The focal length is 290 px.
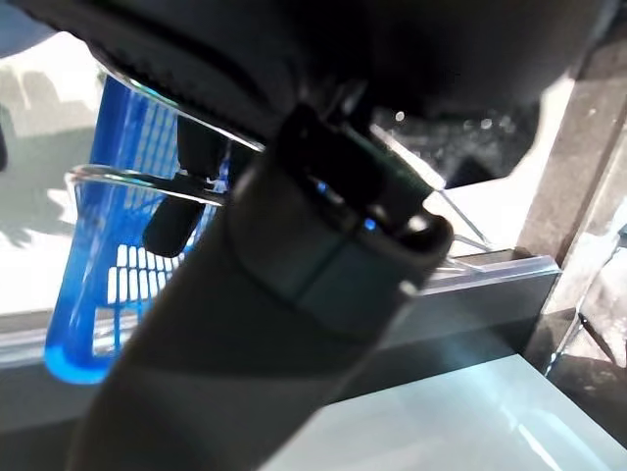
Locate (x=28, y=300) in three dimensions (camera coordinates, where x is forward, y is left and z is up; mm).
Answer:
(547, 531, -95)

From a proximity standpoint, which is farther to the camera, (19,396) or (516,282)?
(516,282)

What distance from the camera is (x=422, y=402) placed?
730 millimetres

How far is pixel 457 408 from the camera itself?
0.719 metres

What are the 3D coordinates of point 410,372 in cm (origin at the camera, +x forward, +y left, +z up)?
(76.9, -25.1, -31.9)

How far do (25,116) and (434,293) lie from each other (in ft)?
2.623

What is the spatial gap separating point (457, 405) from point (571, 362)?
0.478m

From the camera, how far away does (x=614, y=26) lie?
2.004 ft

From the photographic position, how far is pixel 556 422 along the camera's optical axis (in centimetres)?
69.1

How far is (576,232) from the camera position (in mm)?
737

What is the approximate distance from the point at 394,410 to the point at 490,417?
228mm

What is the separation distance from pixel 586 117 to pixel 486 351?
64.0 centimetres

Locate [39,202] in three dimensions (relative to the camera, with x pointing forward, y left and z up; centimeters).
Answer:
(49.0, 45.7, 7.8)

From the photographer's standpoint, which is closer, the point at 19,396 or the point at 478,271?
the point at 19,396

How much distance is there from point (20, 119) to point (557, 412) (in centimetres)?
122.6

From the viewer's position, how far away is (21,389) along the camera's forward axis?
1.548ft

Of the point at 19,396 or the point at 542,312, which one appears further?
the point at 542,312

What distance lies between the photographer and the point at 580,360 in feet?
2.886

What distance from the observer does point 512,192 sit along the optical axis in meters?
0.806

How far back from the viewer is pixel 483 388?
2.523 feet

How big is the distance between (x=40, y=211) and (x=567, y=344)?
1.374 metres
